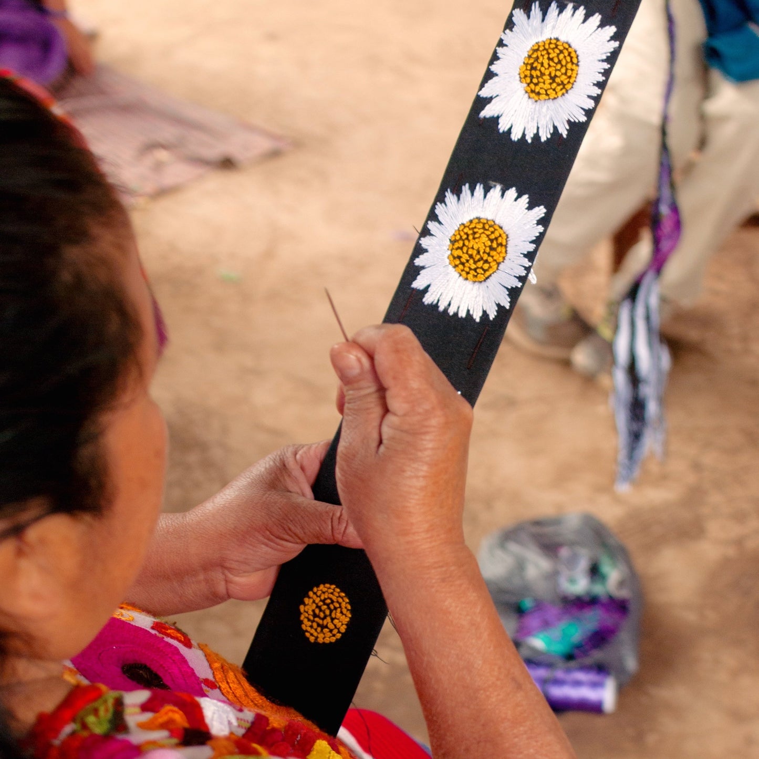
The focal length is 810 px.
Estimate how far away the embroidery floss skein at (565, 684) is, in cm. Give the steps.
Edge pixels: (533, 680), (617, 687)
Actual size ≈ 17.8 cm
Apparent size = √((617 - 533)² + (687 - 680)²) = 84 px
Distance = focal length × actual size / apparent size = 810 × 17.8 / 84 = 171.6 cm
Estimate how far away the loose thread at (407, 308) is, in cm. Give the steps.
Edge pixels: (414, 289), (399, 323)
Actual size ≈ 4.1 cm
Apparent size = √((414 - 399)² + (323 - 289)²) = 37 px
Distance = focal length × actual size / apparent size = 810 × 4.1 / 37 = 89.8 cm
